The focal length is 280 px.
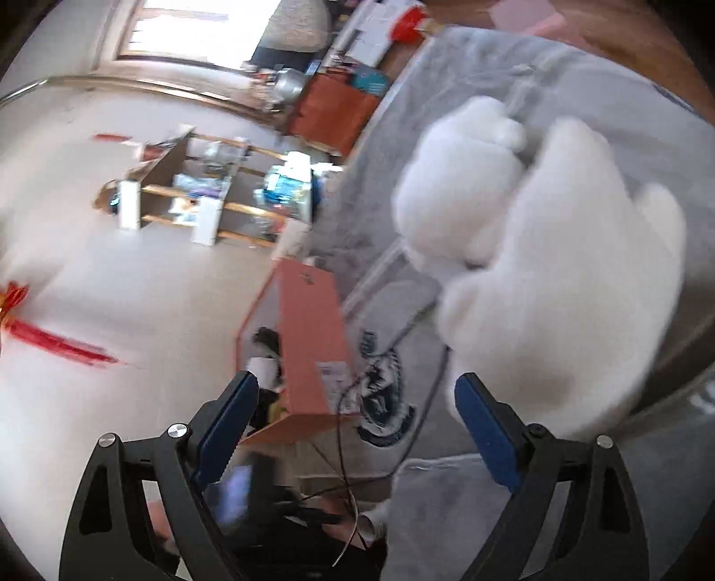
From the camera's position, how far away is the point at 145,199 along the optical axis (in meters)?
0.595

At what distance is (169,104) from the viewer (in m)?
0.969

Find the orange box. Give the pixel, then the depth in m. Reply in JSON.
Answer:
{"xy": [312, 352], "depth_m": 0.404}

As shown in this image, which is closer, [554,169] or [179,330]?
[554,169]

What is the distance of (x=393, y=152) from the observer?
398mm

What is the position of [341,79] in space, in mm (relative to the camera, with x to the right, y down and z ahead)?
(-53, -1025, 1000)

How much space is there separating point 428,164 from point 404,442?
1.004ft

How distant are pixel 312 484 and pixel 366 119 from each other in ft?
4.757

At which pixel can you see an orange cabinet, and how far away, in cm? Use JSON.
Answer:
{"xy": [330, 111], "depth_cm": 109.0}

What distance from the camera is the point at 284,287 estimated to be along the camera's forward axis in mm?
438

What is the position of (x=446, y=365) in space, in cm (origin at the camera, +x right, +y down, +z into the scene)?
(9.9, 7.3, 27.1)

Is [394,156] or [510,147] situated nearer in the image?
[510,147]

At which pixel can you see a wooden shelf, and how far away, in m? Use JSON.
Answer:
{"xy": [201, 196], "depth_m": 0.642}

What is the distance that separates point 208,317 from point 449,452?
65.3 centimetres

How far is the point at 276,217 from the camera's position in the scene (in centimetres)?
77.8

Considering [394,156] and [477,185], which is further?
[394,156]

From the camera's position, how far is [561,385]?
9.5 cm

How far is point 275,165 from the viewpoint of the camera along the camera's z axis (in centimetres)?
95.7

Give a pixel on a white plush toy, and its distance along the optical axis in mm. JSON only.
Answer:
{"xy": [544, 259], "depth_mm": 97}

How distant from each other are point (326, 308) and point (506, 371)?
376mm

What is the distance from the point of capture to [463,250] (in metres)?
0.203
